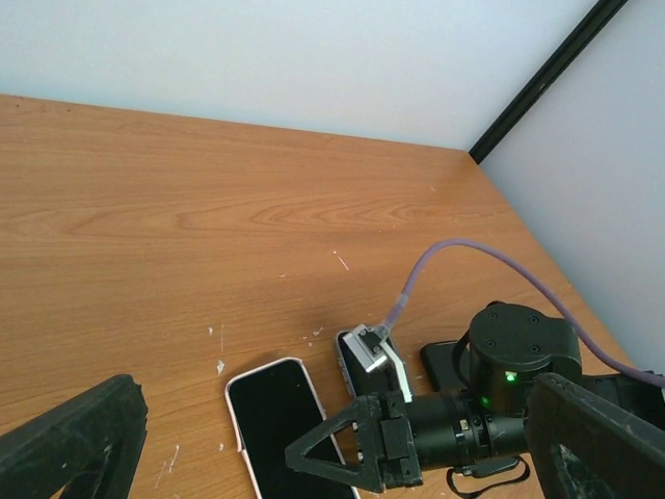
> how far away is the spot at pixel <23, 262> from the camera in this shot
around 36.2 cm
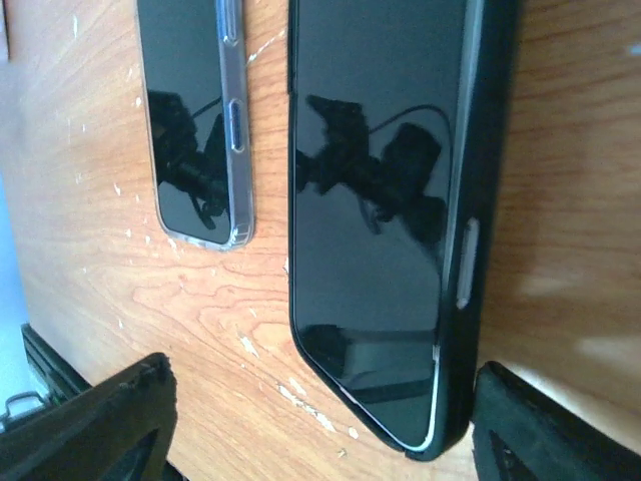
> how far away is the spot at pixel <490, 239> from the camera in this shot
around 8.2 cm
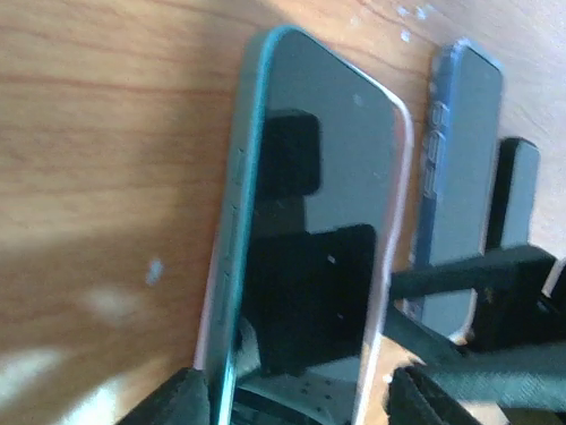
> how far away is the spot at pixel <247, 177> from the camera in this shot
around 10.8 cm
